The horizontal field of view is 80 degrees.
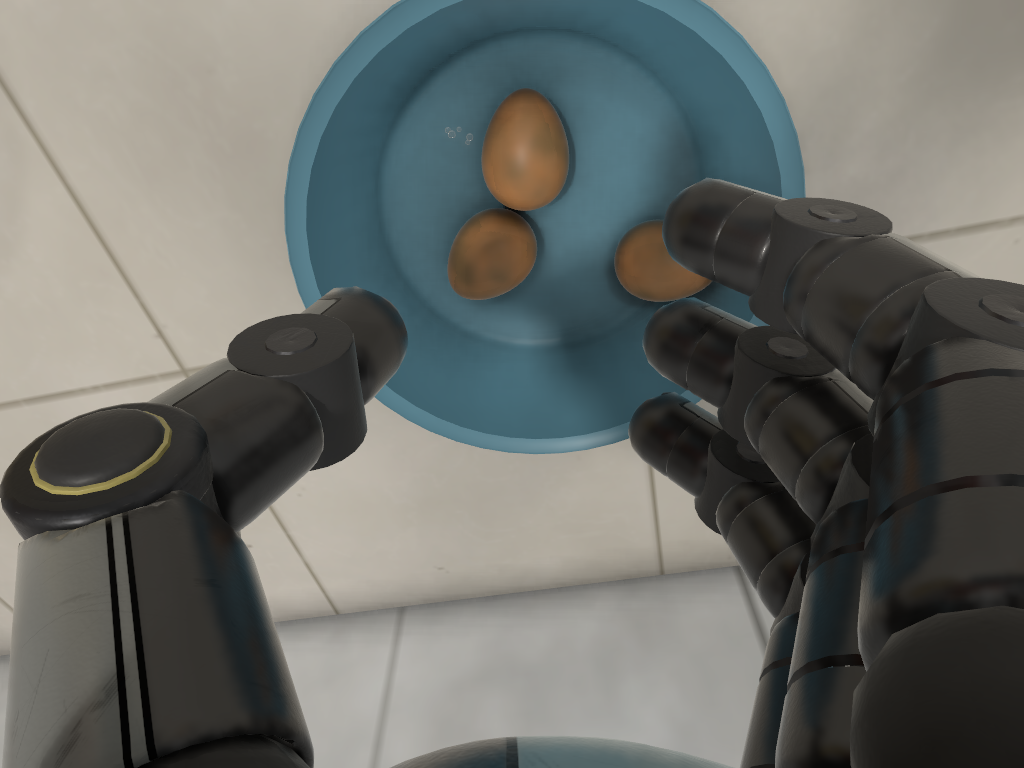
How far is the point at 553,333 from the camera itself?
0.386m

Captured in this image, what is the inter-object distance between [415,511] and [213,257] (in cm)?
24.0

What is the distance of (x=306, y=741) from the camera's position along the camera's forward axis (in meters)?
0.073

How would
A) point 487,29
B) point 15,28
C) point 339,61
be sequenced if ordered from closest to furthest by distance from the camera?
1. point 339,61
2. point 487,29
3. point 15,28

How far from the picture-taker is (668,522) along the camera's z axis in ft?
1.611

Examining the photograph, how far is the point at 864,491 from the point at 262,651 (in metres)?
0.093

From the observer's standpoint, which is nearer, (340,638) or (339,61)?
(339,61)

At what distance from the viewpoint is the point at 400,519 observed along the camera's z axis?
1.615ft

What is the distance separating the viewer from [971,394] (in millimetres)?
68

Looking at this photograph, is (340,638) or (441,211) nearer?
(441,211)

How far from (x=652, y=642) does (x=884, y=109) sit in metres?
0.394

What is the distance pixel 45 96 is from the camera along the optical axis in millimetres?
311

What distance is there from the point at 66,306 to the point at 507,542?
13.93 inches

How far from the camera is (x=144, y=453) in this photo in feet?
0.307

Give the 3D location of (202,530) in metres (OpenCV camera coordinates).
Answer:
(-0.045, 0.021, 0.088)

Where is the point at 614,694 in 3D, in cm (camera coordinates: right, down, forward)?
(7.7, 23.3, 45.6)

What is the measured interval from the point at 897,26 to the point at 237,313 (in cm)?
39.1

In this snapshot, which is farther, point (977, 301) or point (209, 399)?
point (209, 399)

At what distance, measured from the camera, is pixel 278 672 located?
0.251ft

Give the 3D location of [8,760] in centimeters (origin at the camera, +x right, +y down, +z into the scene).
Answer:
(-5.3, 4.0, 6.4)

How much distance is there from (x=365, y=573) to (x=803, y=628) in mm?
495

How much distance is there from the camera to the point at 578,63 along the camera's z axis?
11.70 inches

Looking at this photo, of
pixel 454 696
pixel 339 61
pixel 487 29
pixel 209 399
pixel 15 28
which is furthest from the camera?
pixel 454 696
